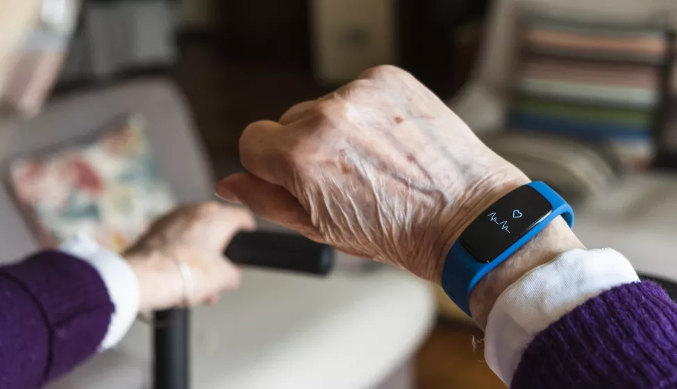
Edge to edge, the fitness tracker at column 498, row 237 spans two centimetres.
To fit around the blue wristband at column 476, row 269, the fingers should spread two centimetres.
The blue wristband at column 476, row 269 sits forty-six centimetres from the camera.
A string stretched from the white shirt cuff at column 548, row 301 to the blue wristband at column 476, row 269 would measure four centimetres.
